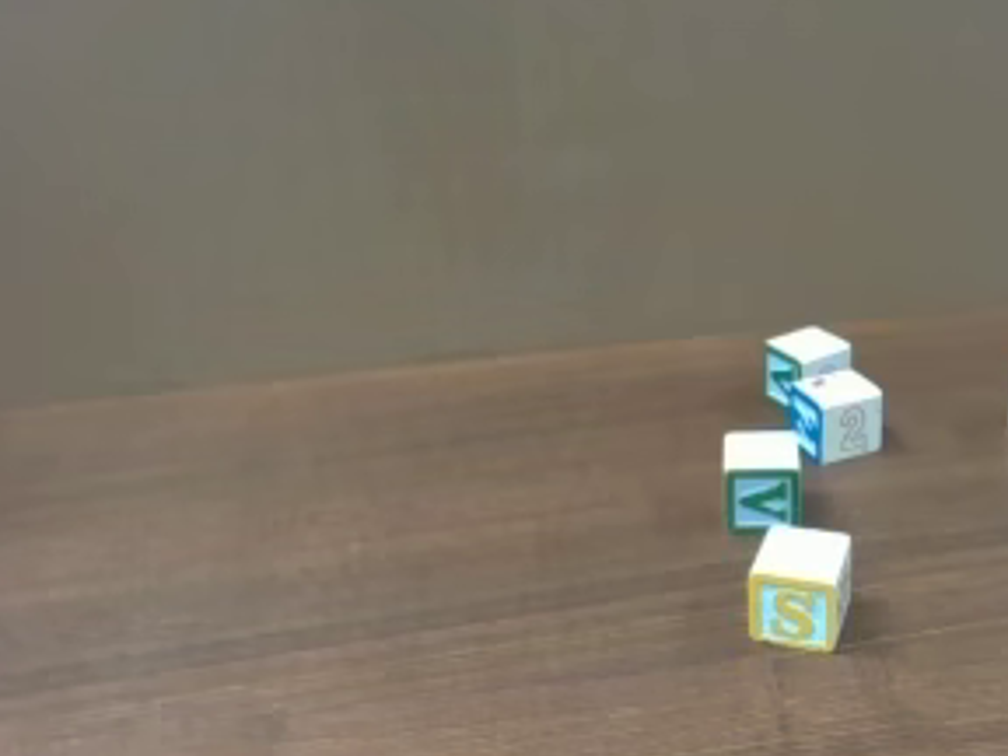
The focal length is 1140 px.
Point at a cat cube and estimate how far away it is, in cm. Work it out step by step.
Pixel: (799, 572)
Edge pixels: (799, 530), (799, 645)
Size in the image = 645 - 530 = 115 px
Physical size ~ 4.0 cm
Depth = focal length * physical size / size in the image = 1140 * 4.0 / 115 = 39.7 cm
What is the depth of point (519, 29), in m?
0.55
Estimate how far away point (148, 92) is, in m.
0.55
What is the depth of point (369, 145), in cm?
57.1
